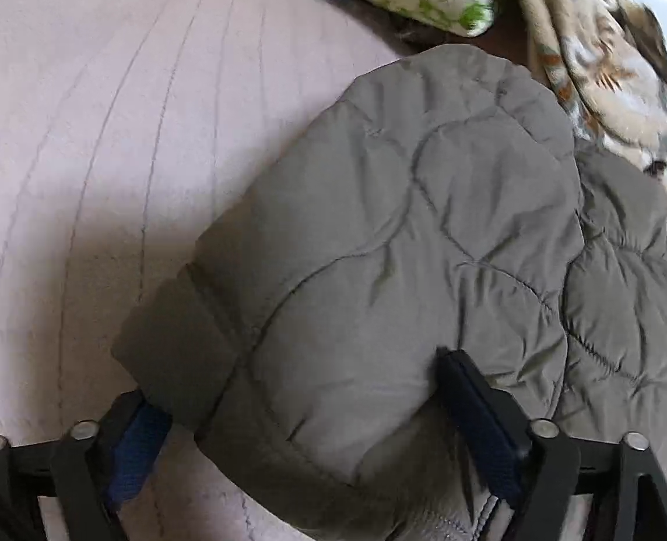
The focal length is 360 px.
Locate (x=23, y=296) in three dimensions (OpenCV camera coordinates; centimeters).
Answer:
(-12.4, 1.2, 10.5)

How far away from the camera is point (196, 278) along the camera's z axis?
9.6 cm

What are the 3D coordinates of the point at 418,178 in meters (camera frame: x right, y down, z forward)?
(0.033, -0.035, 0.133)

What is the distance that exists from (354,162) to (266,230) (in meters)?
0.044

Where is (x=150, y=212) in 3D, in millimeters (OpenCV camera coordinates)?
(-86, -27, 152)

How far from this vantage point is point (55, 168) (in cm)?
13.5

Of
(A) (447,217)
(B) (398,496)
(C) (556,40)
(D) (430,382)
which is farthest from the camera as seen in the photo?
(C) (556,40)

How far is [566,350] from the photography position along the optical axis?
0.417ft

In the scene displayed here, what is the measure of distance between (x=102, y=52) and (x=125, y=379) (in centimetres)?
23.1

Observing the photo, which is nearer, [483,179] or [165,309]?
[165,309]

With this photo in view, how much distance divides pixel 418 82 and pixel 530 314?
0.405 ft

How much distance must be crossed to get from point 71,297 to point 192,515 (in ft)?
0.329

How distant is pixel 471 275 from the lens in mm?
127

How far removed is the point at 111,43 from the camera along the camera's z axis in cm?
19.5

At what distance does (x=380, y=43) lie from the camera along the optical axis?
14.96 inches

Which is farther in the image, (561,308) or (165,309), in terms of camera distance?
(561,308)

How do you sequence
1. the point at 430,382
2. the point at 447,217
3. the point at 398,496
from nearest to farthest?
the point at 398,496, the point at 430,382, the point at 447,217

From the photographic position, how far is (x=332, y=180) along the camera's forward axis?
11.6 centimetres

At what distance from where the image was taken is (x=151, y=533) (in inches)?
3.79

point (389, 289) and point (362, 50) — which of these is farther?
point (362, 50)

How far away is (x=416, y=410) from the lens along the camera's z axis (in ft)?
0.323

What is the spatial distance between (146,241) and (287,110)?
14.8cm

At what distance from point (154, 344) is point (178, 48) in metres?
0.246
